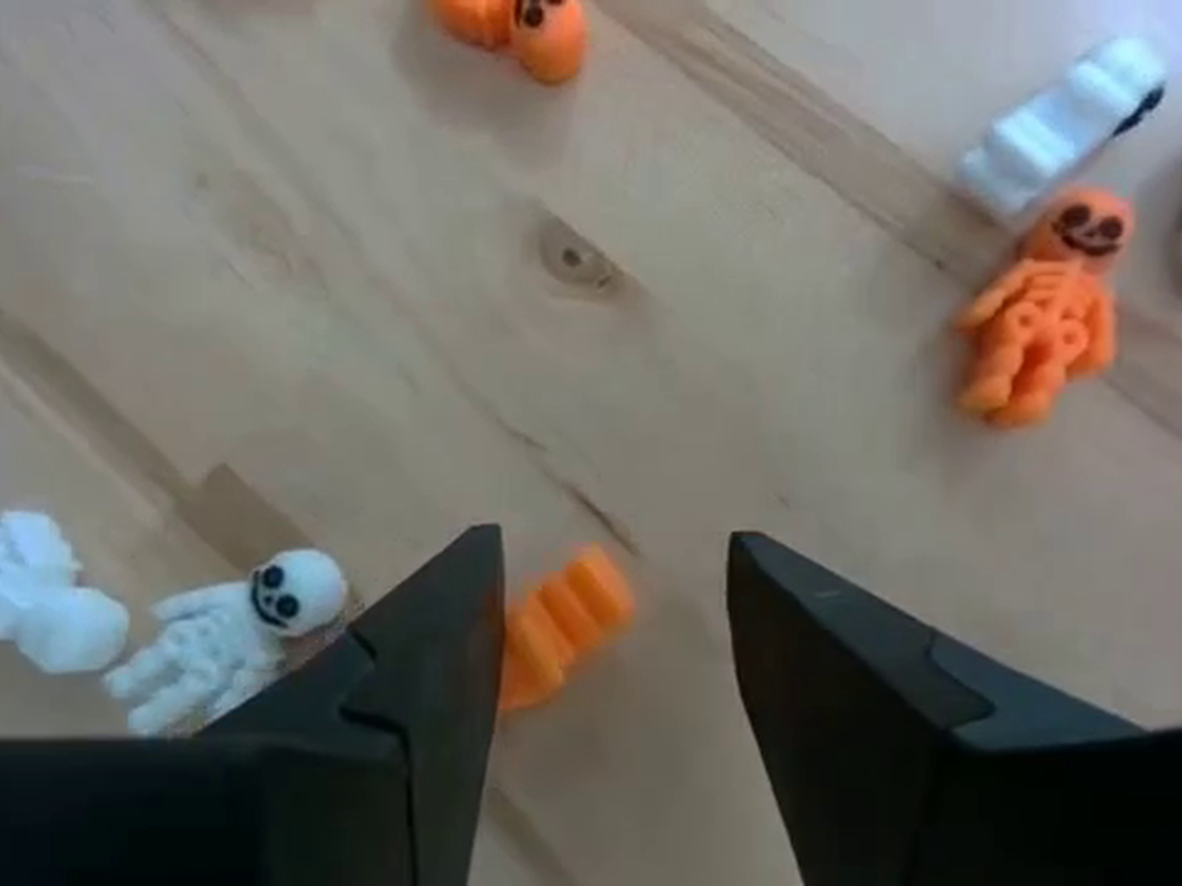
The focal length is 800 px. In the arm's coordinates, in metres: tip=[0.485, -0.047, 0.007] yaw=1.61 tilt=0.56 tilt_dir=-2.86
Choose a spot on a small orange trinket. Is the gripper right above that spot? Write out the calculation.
Small orange trinket: pixel (562, 623)
Going straight down, the gripper lands at: (633, 574)
Offset right in the image ≈ -0.010 m
Offset up in the image ≈ -0.007 m
Image right, in the arm's axes = (cos(yaw), sin(yaw)) = (cos(1.61), sin(1.61)) = (-0.039, 0.999)
Image up, in the arm's axes = (-sin(yaw), cos(yaw)) = (-0.999, -0.039)
Move = offset right × image right + offset up × image up = -0.010 × (-0.039, 0.999) + (-0.007) × (-0.999, -0.039) = (0.007, -0.010) m
Goal = tip + move = (0.485, -0.047) + (0.007, -0.010) = (0.492, -0.057) m
Distance to move = √(0.007² + (-0.010)²) = 0.012 m
Lined up (within 0.02 m)? 0.012 < 0.02, so yes
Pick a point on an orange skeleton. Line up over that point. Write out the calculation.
Orange skeleton: pixel (1042, 311)
Going straight down, the gripper lands at: (633, 574)
Offset right in the image ≈ 0.057 m
Offset up in the image ≈ 0.036 m
Image right, in the arm's axes = (cos(yaw), sin(yaw)) = (cos(1.61), sin(1.61)) = (-0.039, 0.999)
Image up, in the arm's axes = (-sin(yaw), cos(yaw)) = (-0.999, -0.039)
Move = offset right × image right + offset up × image up = 0.057 × (-0.039, 0.999) + 0.036 × (-0.999, -0.039) = (-0.038, 0.056) m
Goal = tip + move = (0.485, -0.047) + (-0.038, 0.056) = (0.447, 0.009) m
Distance to move = √((-0.038)² + 0.056²) = 0.068 m
Lined up before the move (within 0.02 m)? 0.068 ≥ 0.02, so no
